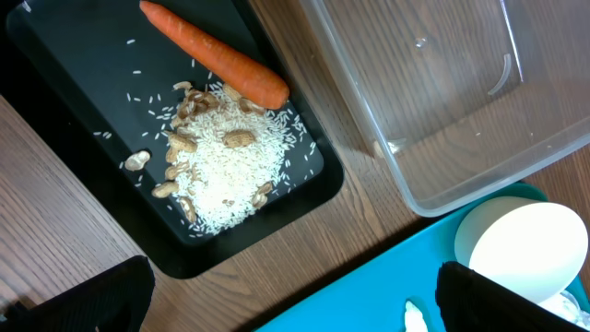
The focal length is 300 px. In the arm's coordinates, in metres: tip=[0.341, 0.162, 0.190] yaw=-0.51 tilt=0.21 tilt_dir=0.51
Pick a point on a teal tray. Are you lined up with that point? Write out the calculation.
Teal tray: pixel (357, 304)
Going straight down, the gripper lands at: (273, 147)
Gap right in the image ≈ 0.094 m
Gap up in the image ≈ -0.189 m
Image right, in the arm's axes = (cos(yaw), sin(yaw)) = (cos(-0.51), sin(-0.51)) = (0.873, -0.488)
Image up, in the arm's axes = (-sin(yaw), cos(yaw)) = (0.488, 0.873)
Move = gap right × image right + gap up × image up = 0.094 × (0.873, -0.488) + (-0.189) × (0.488, 0.873) = (-0.010, -0.211) m
New position = tip + move = (0.341, 0.162) + (-0.010, -0.211) = (0.331, -0.049) m
Length of the move = √((-0.010)² + (-0.211)²) = 0.211 m
Lined up (within 0.02 m)? 0.211 ≥ 0.02, so no
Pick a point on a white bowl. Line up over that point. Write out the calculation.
White bowl: pixel (521, 239)
Going straight down, the gripper lands at: (273, 147)
Gap right in the image ≈ 0.235 m
Gap up in the image ≈ -0.085 m
Image right, in the arm's axes = (cos(yaw), sin(yaw)) = (cos(-0.51), sin(-0.51)) = (0.873, -0.488)
Image up, in the arm's axes = (-sin(yaw), cos(yaw)) = (0.488, 0.873)
Move = gap right × image right + gap up × image up = 0.235 × (0.873, -0.488) + (-0.085) × (0.488, 0.873) = (0.164, -0.189) m
New position = tip + move = (0.341, 0.162) + (0.164, -0.189) = (0.505, -0.027) m
Length of the move = √(0.164² + (-0.189)²) = 0.250 m
Lined up before moving (within 0.02 m)? 0.250 ≥ 0.02, so no
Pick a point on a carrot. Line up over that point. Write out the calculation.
Carrot: pixel (244, 74)
Going straight down, the gripper lands at: (273, 147)
Gap right in the image ≈ -0.022 m
Gap up in the image ≈ 0.064 m
Image right, in the arm's axes = (cos(yaw), sin(yaw)) = (cos(-0.51), sin(-0.51)) = (0.873, -0.488)
Image up, in the arm's axes = (-sin(yaw), cos(yaw)) = (0.488, 0.873)
Move = gap right × image right + gap up × image up = -0.022 × (0.873, -0.488) + 0.064 × (0.488, 0.873) = (0.012, 0.067) m
New position = tip + move = (0.341, 0.162) + (0.012, 0.067) = (0.353, 0.229) m
Length of the move = √(0.012² + 0.067²) = 0.068 m
Lined up before moving (within 0.02 m)? 0.068 ≥ 0.02, so no
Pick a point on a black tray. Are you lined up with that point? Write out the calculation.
Black tray: pixel (58, 32)
Going straight down, the gripper lands at: (273, 147)
Gap right in the image ≈ -0.171 m
Gap up in the image ≈ 0.096 m
Image right, in the arm's axes = (cos(yaw), sin(yaw)) = (cos(-0.51), sin(-0.51)) = (0.873, -0.488)
Image up, in the arm's axes = (-sin(yaw), cos(yaw)) = (0.488, 0.873)
Move = gap right × image right + gap up × image up = -0.171 × (0.873, -0.488) + 0.096 × (0.488, 0.873) = (-0.102, 0.167) m
New position = tip + move = (0.341, 0.162) + (-0.102, 0.167) = (0.239, 0.329) m
Length of the move = √((-0.102)² + 0.167²) = 0.196 m
Lined up (within 0.02 m)? 0.196 ≥ 0.02, so no
